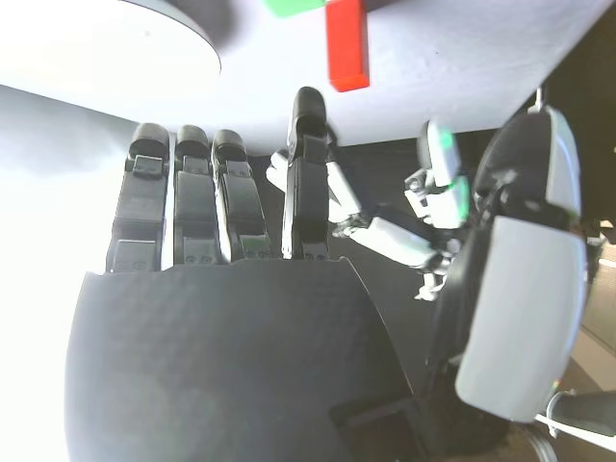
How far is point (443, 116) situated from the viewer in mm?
530

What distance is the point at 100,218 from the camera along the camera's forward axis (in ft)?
1.593
